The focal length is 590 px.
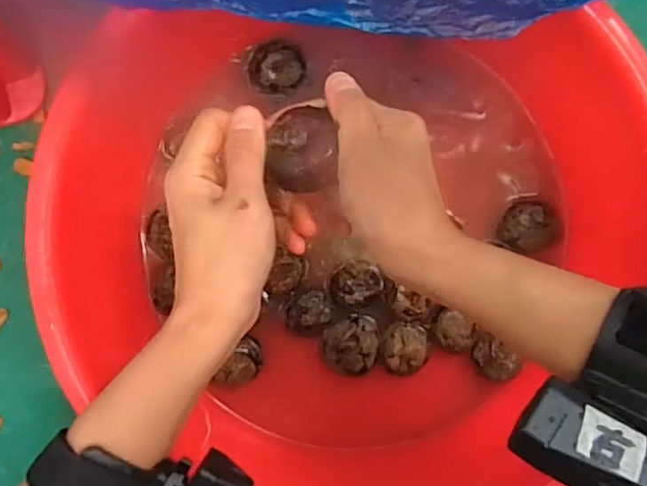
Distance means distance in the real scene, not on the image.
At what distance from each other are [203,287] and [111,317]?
125mm

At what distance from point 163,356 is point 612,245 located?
0.30 meters

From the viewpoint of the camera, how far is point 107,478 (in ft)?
0.85

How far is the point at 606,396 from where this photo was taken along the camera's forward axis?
0.780ft

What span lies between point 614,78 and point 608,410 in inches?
8.74

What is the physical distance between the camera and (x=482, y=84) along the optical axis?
0.45m

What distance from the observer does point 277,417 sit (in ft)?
1.49

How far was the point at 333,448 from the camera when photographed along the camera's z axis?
17.76 inches

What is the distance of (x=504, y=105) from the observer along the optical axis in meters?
0.45

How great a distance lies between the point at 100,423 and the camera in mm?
262

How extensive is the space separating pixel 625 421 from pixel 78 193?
0.31 metres

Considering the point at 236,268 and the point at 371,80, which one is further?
the point at 371,80

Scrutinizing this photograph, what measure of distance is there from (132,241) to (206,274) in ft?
0.42

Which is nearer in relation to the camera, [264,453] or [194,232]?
[194,232]

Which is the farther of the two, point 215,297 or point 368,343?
point 368,343

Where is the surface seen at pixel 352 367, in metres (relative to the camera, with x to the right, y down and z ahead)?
(0.023, 0.094, 0.442)

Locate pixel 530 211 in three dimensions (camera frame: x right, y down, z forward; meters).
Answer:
(0.157, -0.024, 0.439)

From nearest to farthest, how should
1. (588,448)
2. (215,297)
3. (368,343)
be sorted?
(588,448)
(215,297)
(368,343)

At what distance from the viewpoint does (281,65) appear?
0.43 meters

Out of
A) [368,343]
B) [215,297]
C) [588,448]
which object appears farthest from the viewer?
[368,343]

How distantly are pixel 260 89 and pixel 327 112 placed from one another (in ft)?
0.51

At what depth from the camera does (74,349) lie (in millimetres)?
352

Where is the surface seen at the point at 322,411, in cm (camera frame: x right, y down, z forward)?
(0.0, 13.2, 45.8)
